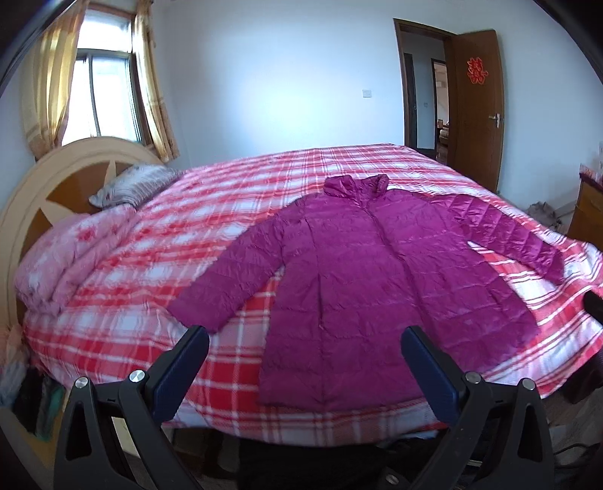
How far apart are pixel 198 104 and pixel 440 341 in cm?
272.3

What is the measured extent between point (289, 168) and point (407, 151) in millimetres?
727

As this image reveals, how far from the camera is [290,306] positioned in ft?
1.10

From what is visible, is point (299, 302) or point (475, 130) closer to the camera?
point (299, 302)

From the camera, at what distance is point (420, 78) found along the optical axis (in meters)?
2.85

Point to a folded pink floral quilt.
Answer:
[71, 256]

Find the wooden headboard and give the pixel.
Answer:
(49, 181)

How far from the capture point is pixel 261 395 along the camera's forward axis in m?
0.24

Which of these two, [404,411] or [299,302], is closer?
[404,411]

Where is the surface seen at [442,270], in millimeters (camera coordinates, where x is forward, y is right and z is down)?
(346, 237, 20)

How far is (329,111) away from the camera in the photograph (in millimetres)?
2072

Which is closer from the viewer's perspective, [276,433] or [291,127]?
[276,433]

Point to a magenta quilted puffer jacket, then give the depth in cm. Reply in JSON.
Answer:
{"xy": [361, 271], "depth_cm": 37.3}

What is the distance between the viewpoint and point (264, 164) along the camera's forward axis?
3.834ft

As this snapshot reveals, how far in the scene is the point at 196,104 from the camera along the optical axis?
188.2 centimetres

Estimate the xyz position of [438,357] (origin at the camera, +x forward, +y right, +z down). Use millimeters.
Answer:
(74, 53, 39)

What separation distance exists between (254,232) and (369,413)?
1.391ft

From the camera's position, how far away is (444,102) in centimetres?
306.7

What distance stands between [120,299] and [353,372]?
1.634ft

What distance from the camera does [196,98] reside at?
1.84 metres
